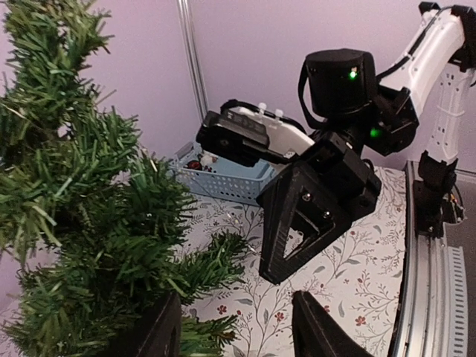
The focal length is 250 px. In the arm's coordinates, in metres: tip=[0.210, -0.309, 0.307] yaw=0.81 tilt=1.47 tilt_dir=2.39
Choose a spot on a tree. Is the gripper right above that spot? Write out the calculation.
Tree: pixel (113, 230)
Where the gripper would land: below the image
Gap right in the image ~ -0.078 m
Gap up in the image ~ 0.051 m
Image right, in the arm's axes = (cos(yaw), sin(yaw)) = (cos(0.81), sin(0.81)) = (0.689, 0.724)
Image up, in the arm's axes = (-sin(yaw), cos(yaw)) = (-0.724, 0.689)
Move = gap right * image right + gap up * image up = -0.078 * (0.689, 0.724) + 0.051 * (-0.724, 0.689) = (-0.091, -0.021) m
Goal = tip + move = (0.210, -0.309) + (-0.091, -0.021) = (0.119, -0.330) m
Distance to move = sqrt((-0.091)**2 + (-0.021)**2) = 0.093 m
Lined up (within 0.02 m)? 0.093 >= 0.02, so no
